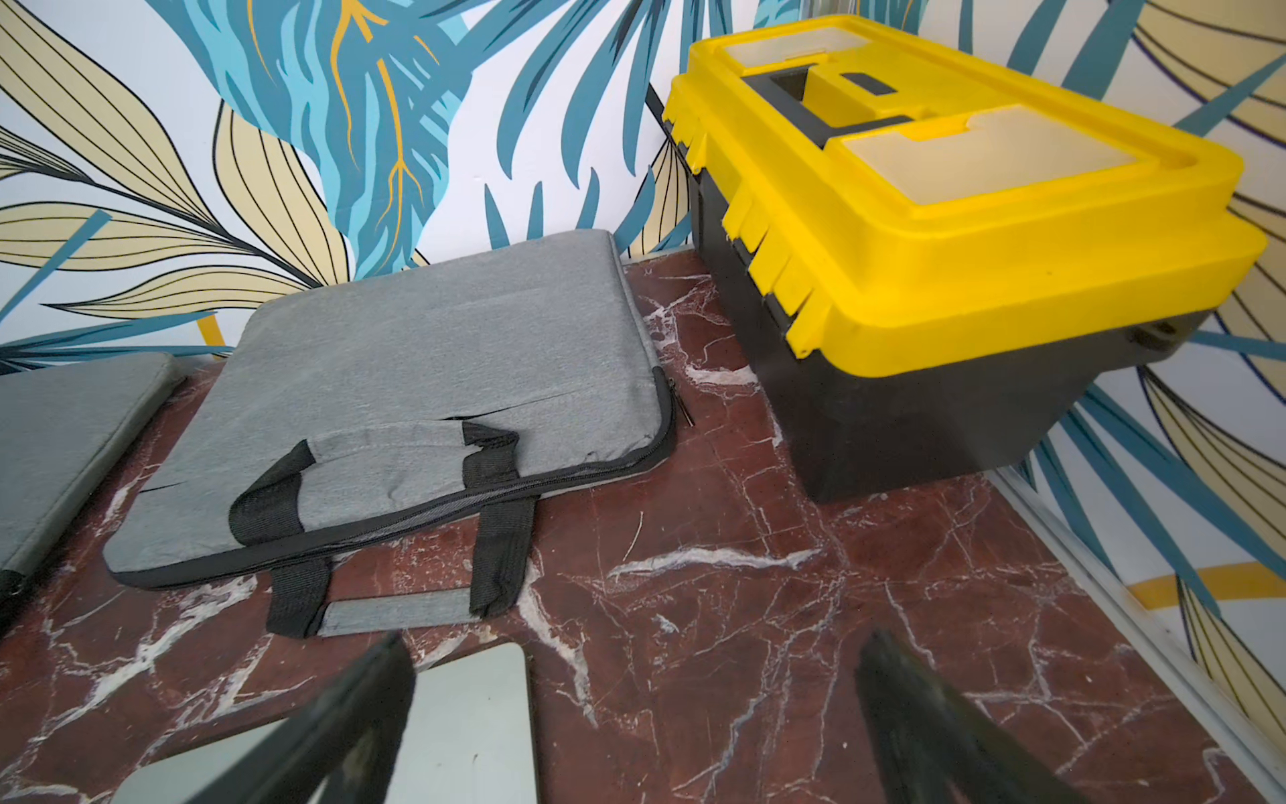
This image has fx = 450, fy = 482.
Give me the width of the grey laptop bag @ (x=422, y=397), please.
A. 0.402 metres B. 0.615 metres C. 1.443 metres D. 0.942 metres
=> A
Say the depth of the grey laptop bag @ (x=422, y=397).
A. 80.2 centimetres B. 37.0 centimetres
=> B
